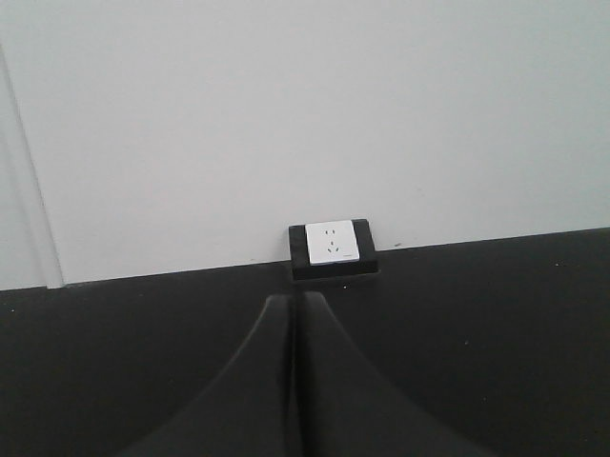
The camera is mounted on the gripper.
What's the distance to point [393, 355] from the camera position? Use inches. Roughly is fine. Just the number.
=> 23
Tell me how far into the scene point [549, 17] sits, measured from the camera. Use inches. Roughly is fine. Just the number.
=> 30
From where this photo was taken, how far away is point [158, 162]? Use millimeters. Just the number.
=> 801
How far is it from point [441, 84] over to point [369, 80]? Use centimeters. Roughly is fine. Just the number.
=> 12
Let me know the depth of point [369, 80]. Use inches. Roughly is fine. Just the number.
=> 30
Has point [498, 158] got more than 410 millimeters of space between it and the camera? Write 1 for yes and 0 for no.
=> 1
